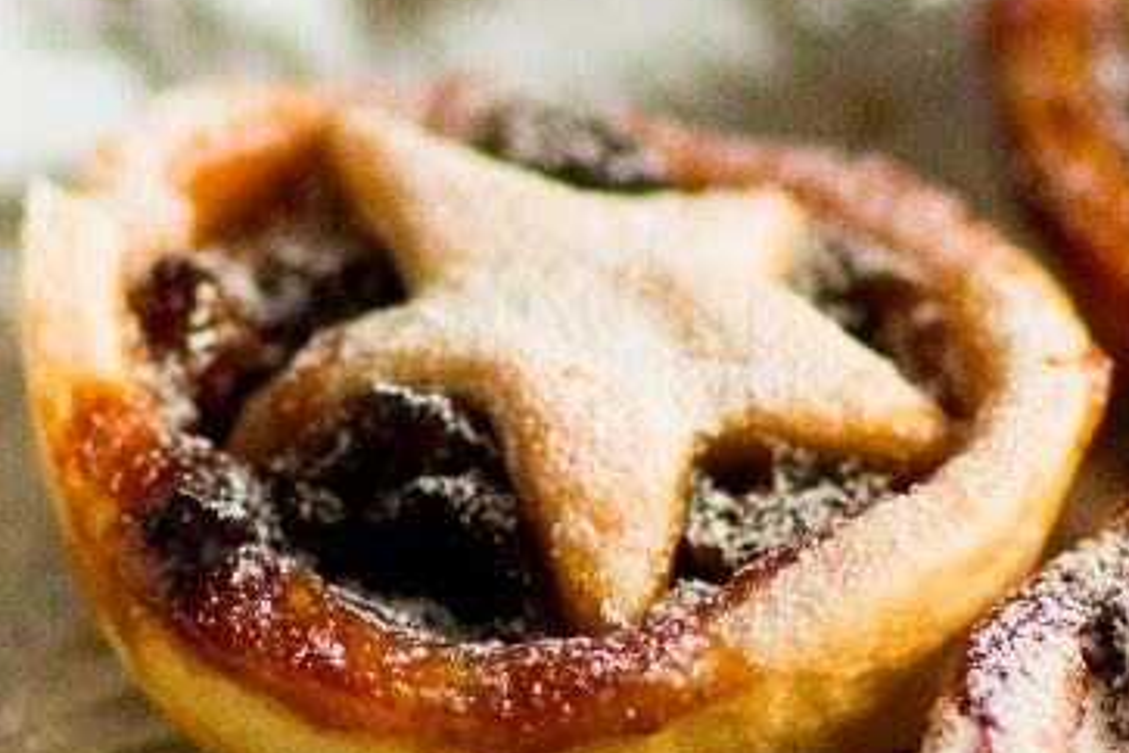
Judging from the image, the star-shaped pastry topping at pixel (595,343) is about 1.6 in long.
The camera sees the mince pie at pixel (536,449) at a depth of 11.9 in.
